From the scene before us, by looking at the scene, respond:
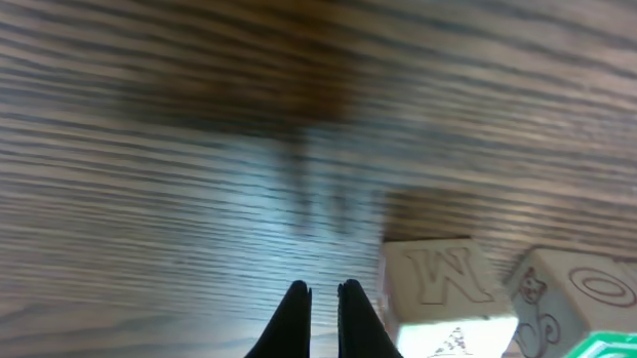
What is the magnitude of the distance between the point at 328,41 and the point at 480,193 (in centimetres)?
6.2

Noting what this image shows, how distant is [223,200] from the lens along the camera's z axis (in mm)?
98

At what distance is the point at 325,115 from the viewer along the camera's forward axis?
84mm

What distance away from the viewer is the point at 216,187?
9.5 centimetres

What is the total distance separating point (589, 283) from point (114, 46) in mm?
144

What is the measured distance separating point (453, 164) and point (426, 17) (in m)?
0.04

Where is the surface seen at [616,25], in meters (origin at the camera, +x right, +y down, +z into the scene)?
(0.066, -0.034, 0.073)

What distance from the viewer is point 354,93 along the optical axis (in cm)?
8.1

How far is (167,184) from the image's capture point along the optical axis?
0.10m

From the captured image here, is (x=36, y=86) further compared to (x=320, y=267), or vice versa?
(x=320, y=267)

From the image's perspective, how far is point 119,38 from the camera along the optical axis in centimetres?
7.3

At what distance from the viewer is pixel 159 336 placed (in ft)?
0.45

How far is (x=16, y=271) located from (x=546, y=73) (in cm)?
17.1

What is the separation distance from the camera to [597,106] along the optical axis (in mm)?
83

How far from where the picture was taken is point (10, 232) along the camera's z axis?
10.4 centimetres

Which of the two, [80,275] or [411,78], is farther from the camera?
[80,275]

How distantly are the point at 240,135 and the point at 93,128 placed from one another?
0.122ft

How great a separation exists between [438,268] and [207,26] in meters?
0.09

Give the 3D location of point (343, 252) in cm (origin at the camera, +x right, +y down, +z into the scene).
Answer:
(0.8, 2.5, 11.1)

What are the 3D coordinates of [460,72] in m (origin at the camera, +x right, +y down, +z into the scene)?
(0.033, -0.025, 0.078)

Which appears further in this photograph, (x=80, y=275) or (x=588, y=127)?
(x=80, y=275)
